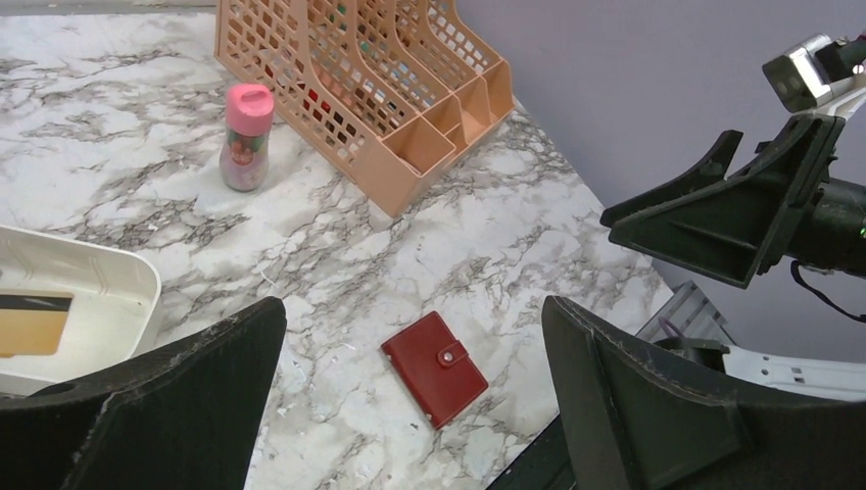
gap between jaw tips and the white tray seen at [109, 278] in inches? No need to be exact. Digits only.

14

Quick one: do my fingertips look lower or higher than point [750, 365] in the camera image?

higher

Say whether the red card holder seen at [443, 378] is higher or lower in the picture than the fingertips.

lower

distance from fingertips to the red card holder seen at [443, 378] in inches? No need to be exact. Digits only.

13

